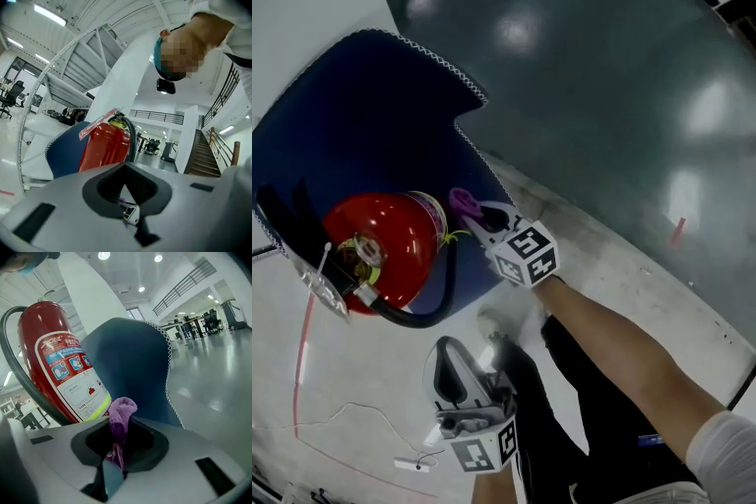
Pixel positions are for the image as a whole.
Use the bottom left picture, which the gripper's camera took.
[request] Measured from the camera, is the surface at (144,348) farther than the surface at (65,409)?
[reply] yes
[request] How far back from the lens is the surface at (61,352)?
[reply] 3.4 inches
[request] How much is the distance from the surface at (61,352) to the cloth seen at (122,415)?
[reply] 5.0 inches
